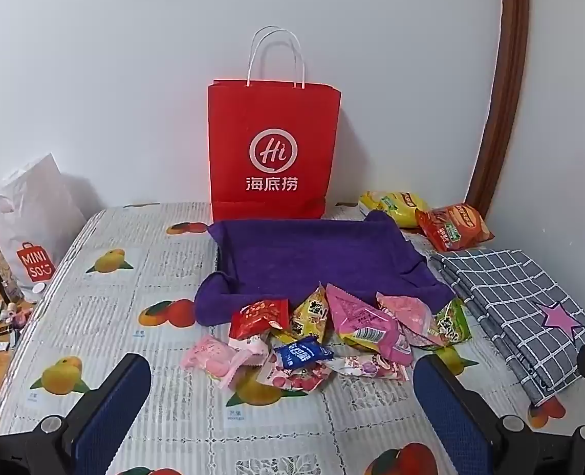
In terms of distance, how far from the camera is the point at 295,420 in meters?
0.279

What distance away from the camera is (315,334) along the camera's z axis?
14.12 inches

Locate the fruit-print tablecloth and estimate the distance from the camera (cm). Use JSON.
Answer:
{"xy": [278, 444], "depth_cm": 25.3}

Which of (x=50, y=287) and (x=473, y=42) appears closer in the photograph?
(x=50, y=287)

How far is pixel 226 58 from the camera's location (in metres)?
0.538

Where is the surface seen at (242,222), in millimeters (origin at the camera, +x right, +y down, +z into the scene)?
(-88, -27, 552)

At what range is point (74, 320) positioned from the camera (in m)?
0.353

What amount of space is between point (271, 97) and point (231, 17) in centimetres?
21.1

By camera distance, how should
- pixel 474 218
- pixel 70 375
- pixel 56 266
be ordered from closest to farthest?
pixel 70 375 → pixel 56 266 → pixel 474 218

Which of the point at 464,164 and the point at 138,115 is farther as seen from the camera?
the point at 464,164

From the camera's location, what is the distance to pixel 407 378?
33.2 cm

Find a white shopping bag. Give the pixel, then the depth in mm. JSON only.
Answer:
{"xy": [33, 219], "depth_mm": 464}

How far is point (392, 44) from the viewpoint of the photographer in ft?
1.857

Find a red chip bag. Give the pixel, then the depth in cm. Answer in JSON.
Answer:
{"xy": [455, 226], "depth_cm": 60.2}

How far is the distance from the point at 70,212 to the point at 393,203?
0.700 m

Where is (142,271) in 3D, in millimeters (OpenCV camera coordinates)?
(-239, 51, 462)

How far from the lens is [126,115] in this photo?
21.90 inches

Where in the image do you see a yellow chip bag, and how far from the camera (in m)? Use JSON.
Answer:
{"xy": [391, 206], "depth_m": 0.644}

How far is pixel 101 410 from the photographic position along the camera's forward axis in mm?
64

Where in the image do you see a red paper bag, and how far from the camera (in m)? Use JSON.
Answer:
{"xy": [273, 147], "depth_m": 0.537}

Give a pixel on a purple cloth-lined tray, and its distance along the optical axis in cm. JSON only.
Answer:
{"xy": [319, 259], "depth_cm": 52.7}

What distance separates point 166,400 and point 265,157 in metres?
0.418

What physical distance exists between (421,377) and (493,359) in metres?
0.376
